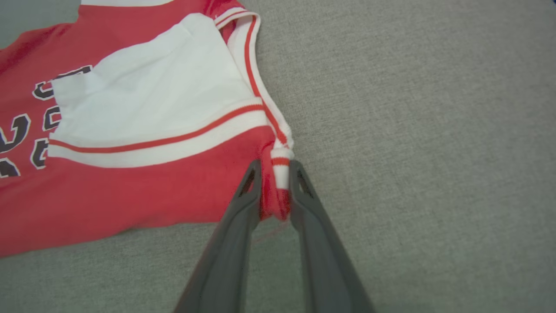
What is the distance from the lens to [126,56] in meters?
0.162

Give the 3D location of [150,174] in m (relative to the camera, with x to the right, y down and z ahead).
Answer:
(-0.079, 0.013, 0.131)

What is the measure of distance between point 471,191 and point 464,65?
0.292 ft

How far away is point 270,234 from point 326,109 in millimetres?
91

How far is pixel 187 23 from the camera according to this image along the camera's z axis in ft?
0.547

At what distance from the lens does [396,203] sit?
0.127 metres

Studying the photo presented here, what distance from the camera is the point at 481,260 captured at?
11.5 cm

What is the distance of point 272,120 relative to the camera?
0.403ft

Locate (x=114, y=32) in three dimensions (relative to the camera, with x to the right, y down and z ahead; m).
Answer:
(-0.145, -0.108, 0.181)

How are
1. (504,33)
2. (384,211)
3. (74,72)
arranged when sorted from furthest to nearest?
1. (74,72)
2. (504,33)
3. (384,211)

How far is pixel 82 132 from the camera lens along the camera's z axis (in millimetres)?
145

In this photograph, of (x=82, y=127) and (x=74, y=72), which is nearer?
(x=82, y=127)

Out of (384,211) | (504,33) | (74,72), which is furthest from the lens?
(74,72)

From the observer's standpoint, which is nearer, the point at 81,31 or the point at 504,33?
the point at 504,33

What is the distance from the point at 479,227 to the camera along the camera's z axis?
119 millimetres

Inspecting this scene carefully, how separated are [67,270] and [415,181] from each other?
242 mm

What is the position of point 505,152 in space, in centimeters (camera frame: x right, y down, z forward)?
(14.3, -0.1, 12.6)

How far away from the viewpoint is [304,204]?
0.076 metres

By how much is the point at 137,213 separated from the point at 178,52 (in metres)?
0.118

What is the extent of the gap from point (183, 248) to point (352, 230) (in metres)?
0.107

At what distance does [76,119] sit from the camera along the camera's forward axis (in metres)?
0.149

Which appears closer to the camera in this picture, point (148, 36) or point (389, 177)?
point (389, 177)

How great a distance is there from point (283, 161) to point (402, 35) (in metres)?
0.143
